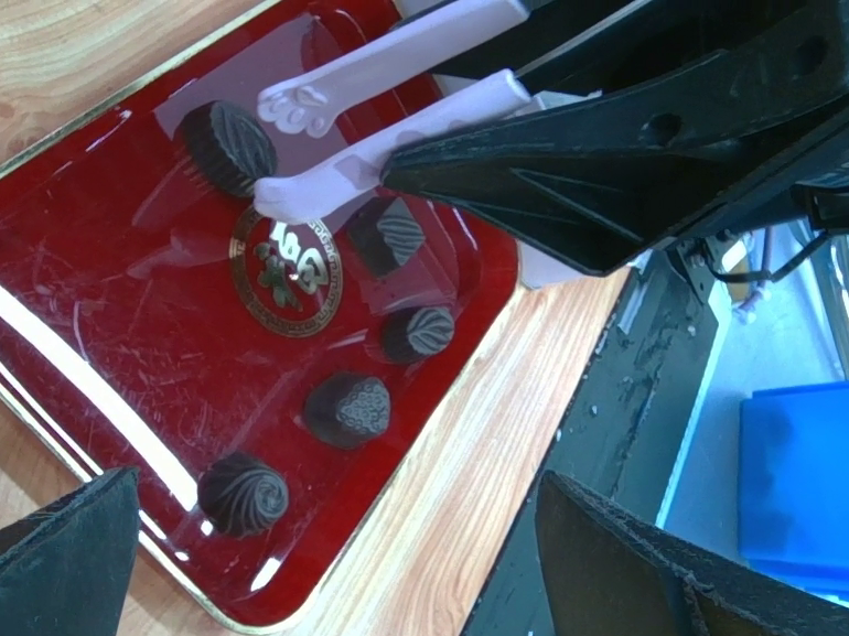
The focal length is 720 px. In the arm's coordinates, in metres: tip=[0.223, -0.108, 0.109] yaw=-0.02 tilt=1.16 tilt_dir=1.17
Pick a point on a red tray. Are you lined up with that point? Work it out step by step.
Red tray: at (107, 318)
Where the gripper would land, going straight down: (124, 497)
Offset right in the picture ≈ -0.010 m
Offset up in the picture ≈ 0.057 m
Picture right, in the arm's axes = (cos(yaw), sin(yaw)) = (cos(-0.02), sin(-0.02)) = (1.000, -0.020)
Picture up, in the arm's axes = (-sin(yaw), cos(yaw)) = (0.020, 1.000)
Move = offset right × picture right + offset up × picture up = -0.010 × (1.000, -0.020) + 0.057 × (0.020, 1.000) = (-0.009, 0.057) m
Goal = tip + move = (0.223, -0.108) + (-0.009, 0.057) = (0.214, -0.051) m
Distance to move = √((-0.009)² + 0.057²) = 0.058 m
Lined up (within 0.02 m)? 0.058 ≥ 0.02, so no
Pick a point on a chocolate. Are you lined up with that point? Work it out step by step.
Chocolate: at (245, 497)
Where the gripper would land, going straight down: (124, 497)
Offset right in the picture ≈ 0.035 m
Offset up in the picture ≈ 0.001 m
Picture right, in the arm's axes = (cos(yaw), sin(yaw)) = (cos(-0.02), sin(-0.02)) = (1.000, -0.020)
Picture up, in the arm's axes = (-sin(yaw), cos(yaw)) = (0.020, 1.000)
Move = offset right × picture right + offset up × picture up = 0.035 × (1.000, -0.020) + 0.001 × (0.020, 1.000) = (0.035, 0.000) m
Goal = tip + move = (0.223, -0.108) + (0.035, 0.000) = (0.258, -0.108) m
Distance to move = √(0.035² + 0.000²) = 0.035 m
Lined up (within 0.02 m)? 0.035 ≥ 0.02, so no
